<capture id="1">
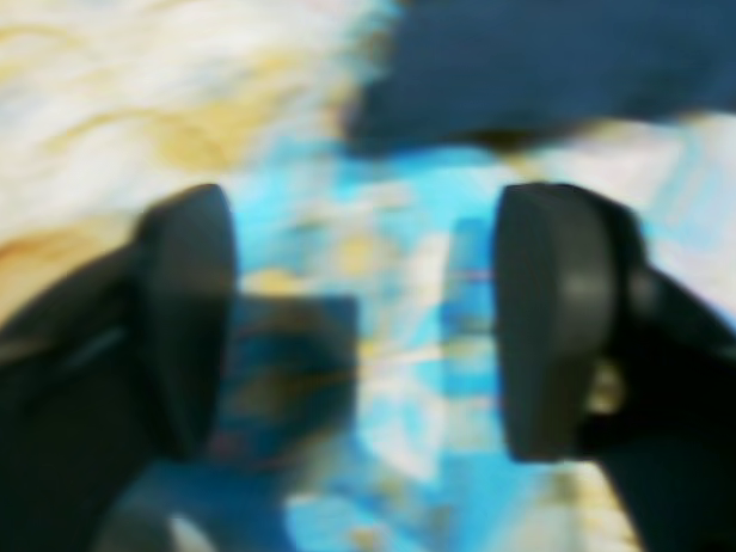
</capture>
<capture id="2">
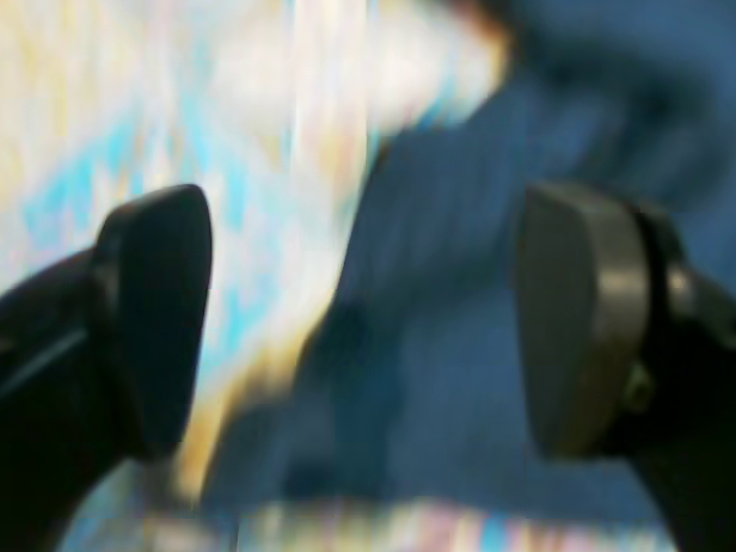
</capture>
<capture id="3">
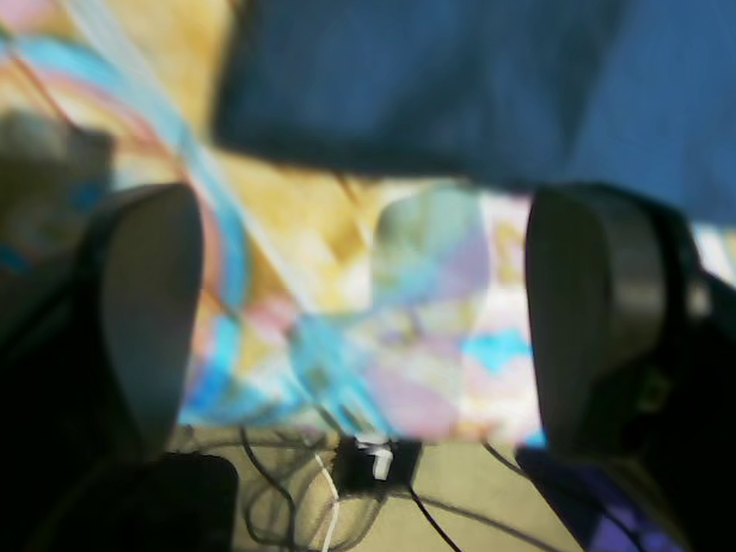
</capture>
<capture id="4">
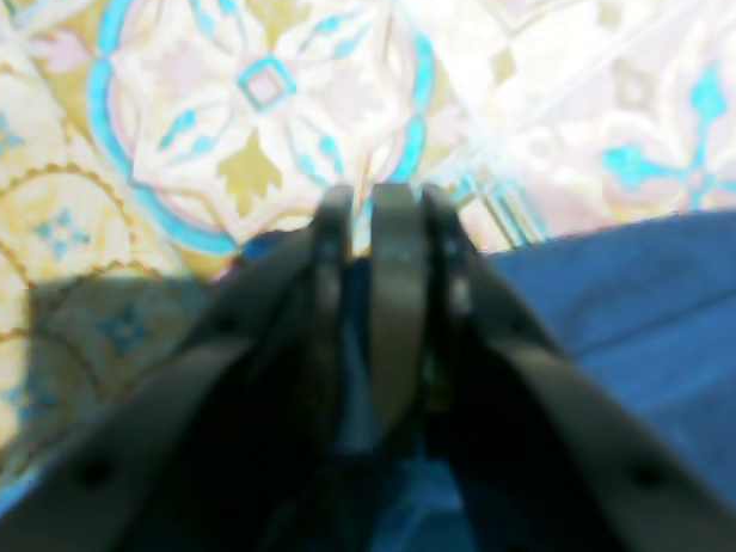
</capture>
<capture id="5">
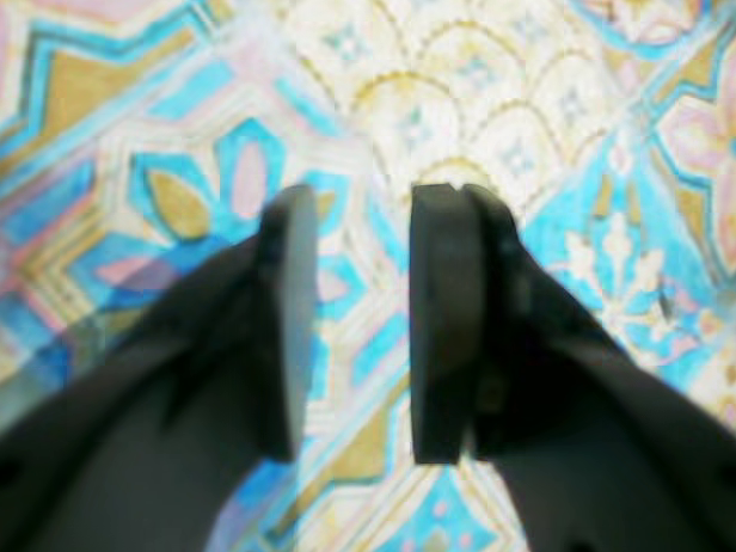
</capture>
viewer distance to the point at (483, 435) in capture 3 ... 15.6 centimeters.
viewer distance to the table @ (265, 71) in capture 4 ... 16.8 centimeters.
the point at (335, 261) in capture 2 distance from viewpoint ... 24.0 centimeters.
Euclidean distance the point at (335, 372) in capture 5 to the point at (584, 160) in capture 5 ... 10.6 centimeters.
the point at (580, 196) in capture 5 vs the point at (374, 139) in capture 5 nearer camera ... The point at (374, 139) in capture 5.
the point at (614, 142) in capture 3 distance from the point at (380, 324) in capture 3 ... 6.6 centimeters.
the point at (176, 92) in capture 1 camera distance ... 13.4 centimeters.
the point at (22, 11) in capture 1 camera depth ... 13.0 centimeters.
